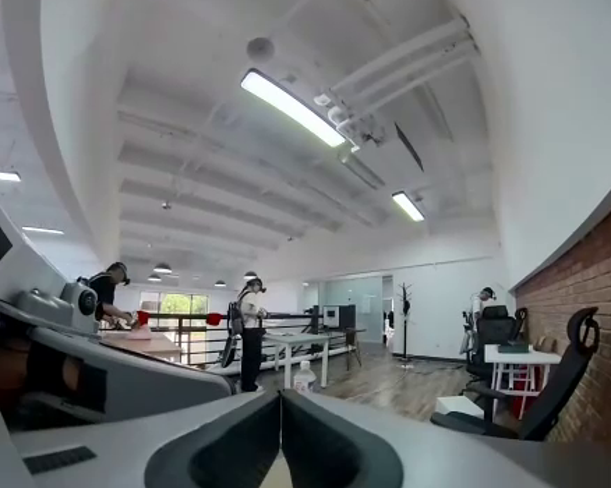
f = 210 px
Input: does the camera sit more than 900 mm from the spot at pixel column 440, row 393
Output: yes
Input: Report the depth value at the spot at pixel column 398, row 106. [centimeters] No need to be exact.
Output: 222
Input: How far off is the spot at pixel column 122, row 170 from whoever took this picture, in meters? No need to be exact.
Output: 3.25
